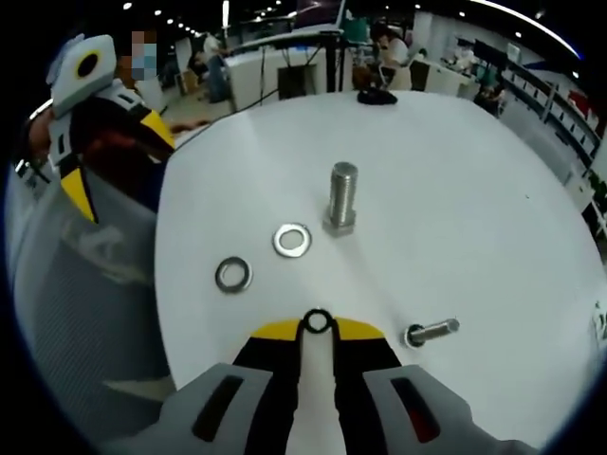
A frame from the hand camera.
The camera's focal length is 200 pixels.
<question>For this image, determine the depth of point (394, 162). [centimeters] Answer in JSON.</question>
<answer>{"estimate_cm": 24.8}</answer>
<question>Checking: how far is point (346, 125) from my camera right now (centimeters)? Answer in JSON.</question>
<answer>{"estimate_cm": 31.1}</answer>
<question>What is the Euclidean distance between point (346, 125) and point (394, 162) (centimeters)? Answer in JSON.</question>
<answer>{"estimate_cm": 12.1}</answer>
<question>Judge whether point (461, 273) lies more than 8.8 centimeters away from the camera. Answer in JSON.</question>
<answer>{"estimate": true}</answer>
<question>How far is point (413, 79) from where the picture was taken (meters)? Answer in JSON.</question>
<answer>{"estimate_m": 2.025}</answer>
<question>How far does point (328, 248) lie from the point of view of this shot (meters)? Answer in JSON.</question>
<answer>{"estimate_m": 0.179}</answer>
